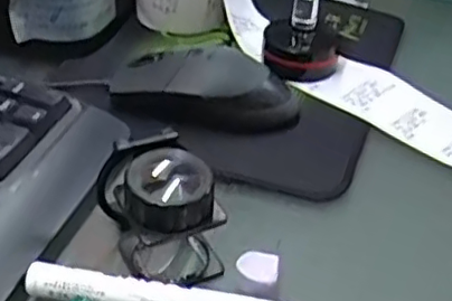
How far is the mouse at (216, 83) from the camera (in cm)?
41.7
